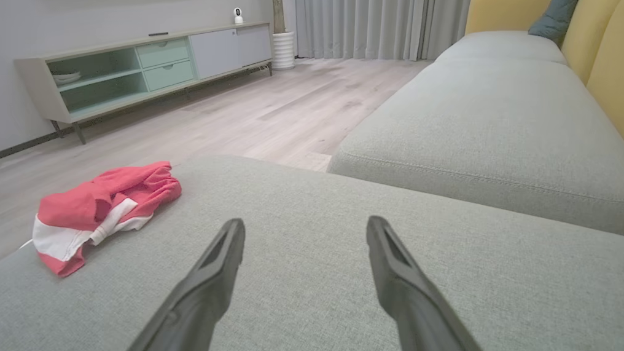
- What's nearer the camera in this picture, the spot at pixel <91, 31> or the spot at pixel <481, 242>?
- The closer one is the spot at pixel <481, 242>.
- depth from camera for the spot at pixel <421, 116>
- Roughly 712 millimeters from the viewpoint.
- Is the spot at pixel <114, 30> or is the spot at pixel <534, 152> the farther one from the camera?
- Farther: the spot at pixel <114, 30>
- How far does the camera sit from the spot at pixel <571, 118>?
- About 666 millimeters.
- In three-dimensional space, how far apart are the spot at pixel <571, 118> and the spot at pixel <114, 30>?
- Looks like 2673 millimeters.
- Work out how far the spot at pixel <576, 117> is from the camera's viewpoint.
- 675 millimeters, roughly.
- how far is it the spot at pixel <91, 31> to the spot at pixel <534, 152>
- roughly 2606 millimeters
